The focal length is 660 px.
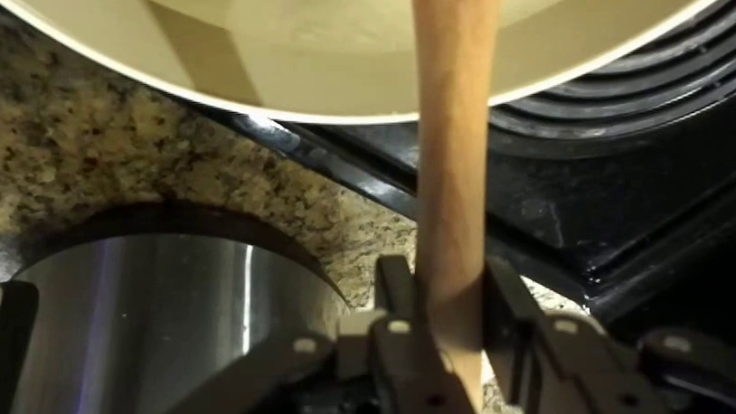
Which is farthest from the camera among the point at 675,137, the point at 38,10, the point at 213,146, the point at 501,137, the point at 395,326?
the point at 213,146

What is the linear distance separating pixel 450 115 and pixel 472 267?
0.036 metres

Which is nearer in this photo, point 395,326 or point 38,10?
point 395,326

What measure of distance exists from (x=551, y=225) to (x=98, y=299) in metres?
0.245

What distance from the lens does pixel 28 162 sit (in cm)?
36.3

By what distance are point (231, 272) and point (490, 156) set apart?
5.83 inches

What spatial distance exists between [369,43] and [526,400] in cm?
14.7

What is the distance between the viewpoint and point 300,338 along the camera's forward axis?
0.120m

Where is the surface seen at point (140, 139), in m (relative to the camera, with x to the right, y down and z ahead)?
(-0.126, -0.037, 0.362)

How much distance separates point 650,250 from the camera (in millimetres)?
387

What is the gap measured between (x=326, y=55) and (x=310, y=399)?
0.490 ft

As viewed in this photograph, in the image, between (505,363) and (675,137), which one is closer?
(505,363)

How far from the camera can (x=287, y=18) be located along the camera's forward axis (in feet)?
0.772

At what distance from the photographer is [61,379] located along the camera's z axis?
29.9 cm

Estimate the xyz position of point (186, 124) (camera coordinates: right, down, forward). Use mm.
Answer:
(-99, -45, 360)

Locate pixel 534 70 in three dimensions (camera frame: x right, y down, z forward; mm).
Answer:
(54, -44, 223)

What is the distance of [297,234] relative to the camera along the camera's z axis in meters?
0.432

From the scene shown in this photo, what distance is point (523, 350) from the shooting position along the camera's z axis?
136 millimetres

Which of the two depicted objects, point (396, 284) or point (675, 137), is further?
point (675, 137)

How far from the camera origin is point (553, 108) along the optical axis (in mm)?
299

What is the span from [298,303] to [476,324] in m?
0.224

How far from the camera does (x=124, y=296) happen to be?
32.9cm

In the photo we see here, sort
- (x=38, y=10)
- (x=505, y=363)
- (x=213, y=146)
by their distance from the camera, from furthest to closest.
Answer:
(x=213, y=146) → (x=38, y=10) → (x=505, y=363)
